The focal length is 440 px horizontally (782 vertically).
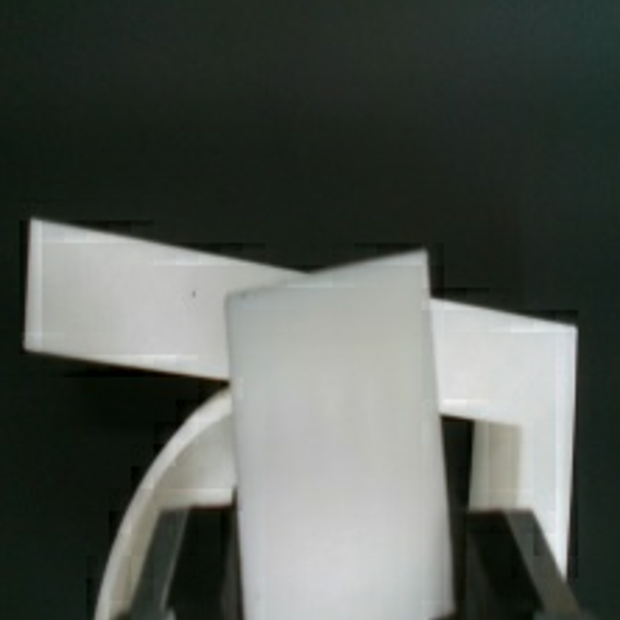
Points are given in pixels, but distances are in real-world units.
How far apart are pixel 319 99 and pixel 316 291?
87mm

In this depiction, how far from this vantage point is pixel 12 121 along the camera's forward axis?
147 millimetres

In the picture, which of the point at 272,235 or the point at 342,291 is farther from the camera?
the point at 272,235

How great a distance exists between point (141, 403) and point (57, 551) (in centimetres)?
3.9

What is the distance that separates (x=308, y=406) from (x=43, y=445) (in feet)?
0.37

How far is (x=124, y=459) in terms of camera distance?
0.507ft

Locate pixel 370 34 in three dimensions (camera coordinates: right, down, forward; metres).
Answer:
(0.023, -0.058, 0.165)

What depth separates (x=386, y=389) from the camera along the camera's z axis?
0.298 ft

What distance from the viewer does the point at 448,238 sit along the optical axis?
0.17 metres

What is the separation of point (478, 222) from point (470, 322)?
0.133ft

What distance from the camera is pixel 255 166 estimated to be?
16.0 centimetres

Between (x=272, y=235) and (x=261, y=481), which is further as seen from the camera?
(x=272, y=235)

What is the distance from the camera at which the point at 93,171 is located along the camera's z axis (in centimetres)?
15.1

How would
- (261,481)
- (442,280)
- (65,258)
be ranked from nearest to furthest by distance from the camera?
(261,481) < (65,258) < (442,280)

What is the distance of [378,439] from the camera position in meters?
0.09

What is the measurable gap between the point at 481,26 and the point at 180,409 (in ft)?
0.46

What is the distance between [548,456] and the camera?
0.490ft

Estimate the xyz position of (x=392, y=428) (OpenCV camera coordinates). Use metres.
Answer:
(0.018, 0.014, 0.094)

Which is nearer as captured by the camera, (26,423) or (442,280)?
(26,423)

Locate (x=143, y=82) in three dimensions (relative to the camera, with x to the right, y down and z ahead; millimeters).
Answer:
(-57, -44, 153)

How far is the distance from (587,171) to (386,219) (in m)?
0.09

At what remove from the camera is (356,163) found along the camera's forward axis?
166 mm

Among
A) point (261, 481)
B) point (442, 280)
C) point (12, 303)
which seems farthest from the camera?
point (442, 280)
